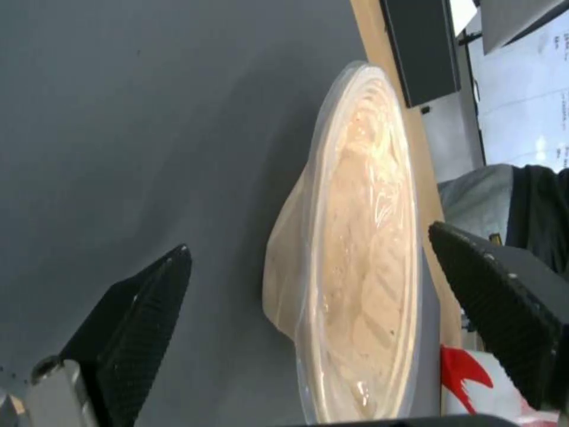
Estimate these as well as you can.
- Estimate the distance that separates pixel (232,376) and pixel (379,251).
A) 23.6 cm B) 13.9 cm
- B
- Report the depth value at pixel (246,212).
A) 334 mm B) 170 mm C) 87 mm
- B
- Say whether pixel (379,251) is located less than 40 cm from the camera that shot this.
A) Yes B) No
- A
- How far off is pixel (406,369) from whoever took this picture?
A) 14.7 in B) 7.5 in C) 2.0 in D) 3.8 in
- B
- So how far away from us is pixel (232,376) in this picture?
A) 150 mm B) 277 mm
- A
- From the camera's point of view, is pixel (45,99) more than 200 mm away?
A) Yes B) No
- B
